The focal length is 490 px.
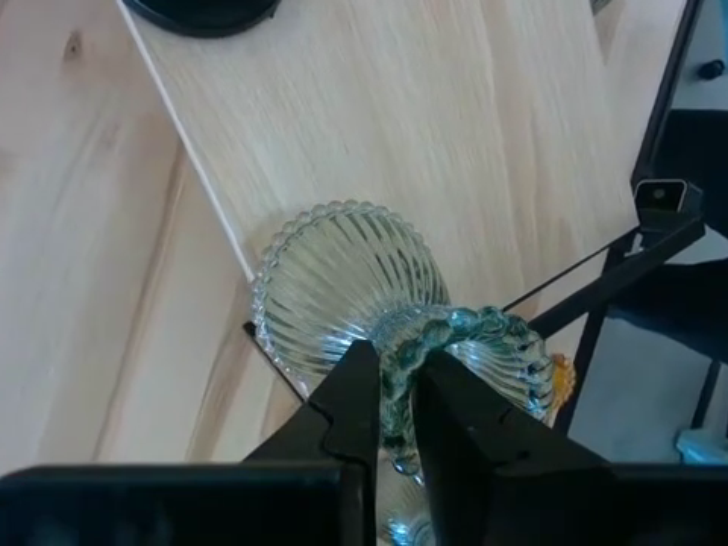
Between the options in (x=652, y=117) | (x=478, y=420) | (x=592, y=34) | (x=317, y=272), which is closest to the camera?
(x=478, y=420)

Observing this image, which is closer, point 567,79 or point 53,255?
point 567,79

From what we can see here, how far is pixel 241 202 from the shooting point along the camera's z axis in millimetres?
179

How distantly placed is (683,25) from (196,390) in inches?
20.81

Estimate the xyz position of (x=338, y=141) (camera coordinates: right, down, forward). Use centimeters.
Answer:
(-1.0, -5.1, 19.1)

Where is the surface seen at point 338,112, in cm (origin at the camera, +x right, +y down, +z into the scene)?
(-1.0, -6.2, 19.0)

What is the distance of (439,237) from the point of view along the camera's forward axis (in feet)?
0.708

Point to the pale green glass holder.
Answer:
[354, 296]

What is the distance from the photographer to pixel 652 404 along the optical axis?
5.667 ft

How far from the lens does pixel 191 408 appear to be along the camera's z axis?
0.324 meters

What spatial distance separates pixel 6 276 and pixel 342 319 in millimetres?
234

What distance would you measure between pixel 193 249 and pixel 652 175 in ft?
1.379

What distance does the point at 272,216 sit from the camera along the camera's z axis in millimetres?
185

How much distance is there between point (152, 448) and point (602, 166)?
317 mm

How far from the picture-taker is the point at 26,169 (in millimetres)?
269

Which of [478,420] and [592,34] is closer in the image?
[478,420]

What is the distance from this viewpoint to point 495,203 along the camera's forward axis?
0.739ft

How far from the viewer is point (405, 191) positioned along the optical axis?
20.6 cm
